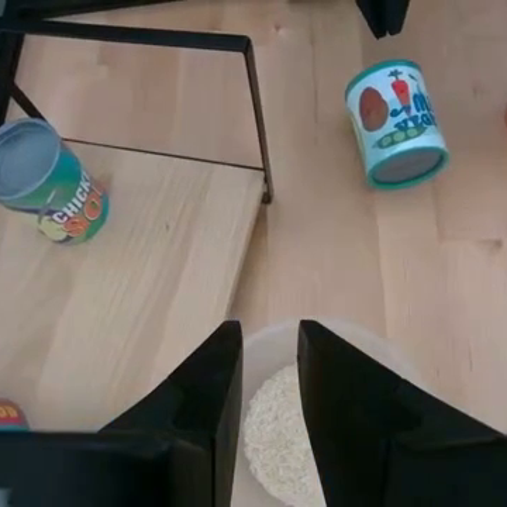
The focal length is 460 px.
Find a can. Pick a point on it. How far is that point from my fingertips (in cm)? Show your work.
Where the fingertips would meet: at (267, 338), depth ≈ 11.0 cm
Can: at (31, 176), depth ≈ 31.0 cm
Ahead = object depth − fingertip depth = 31.0 − 11.0 = 20.0 cm
Right of the fingertips ≈ -14.2 cm
Down from the fingertips ≈ -7.5 cm
Straight-line distance = √(ahead² + right² + down²) = √(20.0² + (-14.2)² + (-7.5)²) = 25.6 cm
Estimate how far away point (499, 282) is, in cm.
35.0
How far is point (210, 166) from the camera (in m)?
0.377
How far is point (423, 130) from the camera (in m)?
0.339
